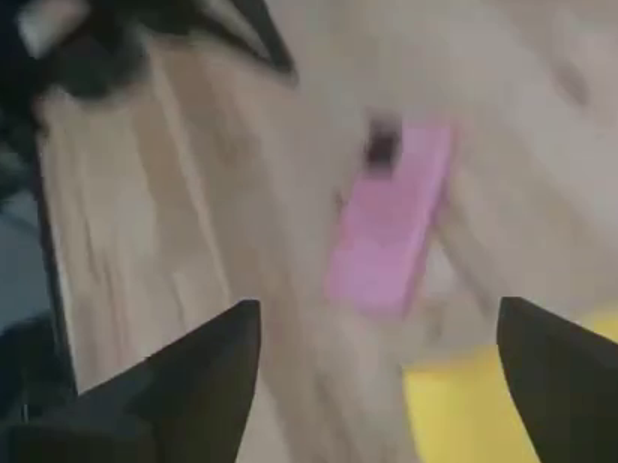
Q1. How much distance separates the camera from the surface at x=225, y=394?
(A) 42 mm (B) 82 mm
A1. B

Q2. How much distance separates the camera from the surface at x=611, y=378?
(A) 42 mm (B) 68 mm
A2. B

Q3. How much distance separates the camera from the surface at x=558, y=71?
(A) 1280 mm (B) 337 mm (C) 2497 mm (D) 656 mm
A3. B

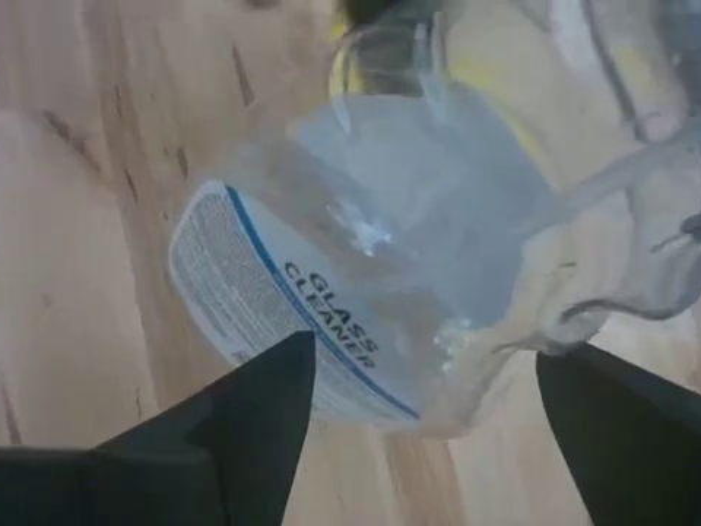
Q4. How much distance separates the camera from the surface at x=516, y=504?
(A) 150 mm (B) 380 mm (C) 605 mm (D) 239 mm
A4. D

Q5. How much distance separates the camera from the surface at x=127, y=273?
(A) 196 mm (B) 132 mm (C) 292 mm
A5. A

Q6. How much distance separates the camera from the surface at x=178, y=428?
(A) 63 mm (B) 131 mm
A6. A

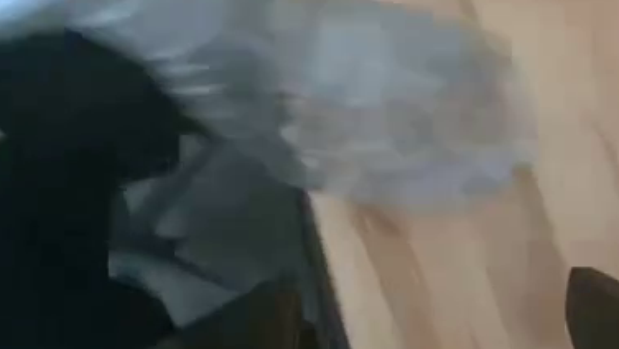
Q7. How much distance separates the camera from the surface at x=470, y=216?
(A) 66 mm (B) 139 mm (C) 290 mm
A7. C

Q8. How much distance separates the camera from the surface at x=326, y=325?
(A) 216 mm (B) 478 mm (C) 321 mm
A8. C

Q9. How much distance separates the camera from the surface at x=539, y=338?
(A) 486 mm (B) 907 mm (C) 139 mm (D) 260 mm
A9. D

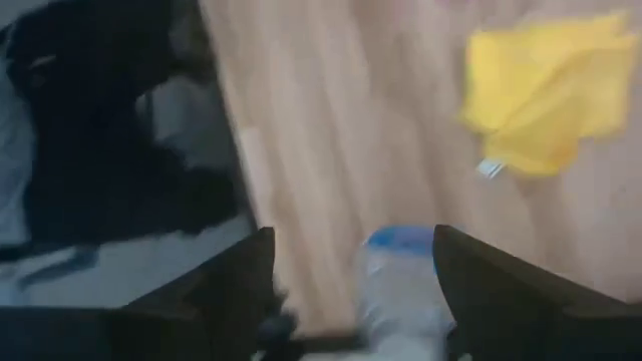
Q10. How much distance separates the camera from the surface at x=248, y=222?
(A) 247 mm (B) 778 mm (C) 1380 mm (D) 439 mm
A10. D

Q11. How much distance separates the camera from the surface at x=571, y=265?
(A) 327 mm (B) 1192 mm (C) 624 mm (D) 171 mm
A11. A

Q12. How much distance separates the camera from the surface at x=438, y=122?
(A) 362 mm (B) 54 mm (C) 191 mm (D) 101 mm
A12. A

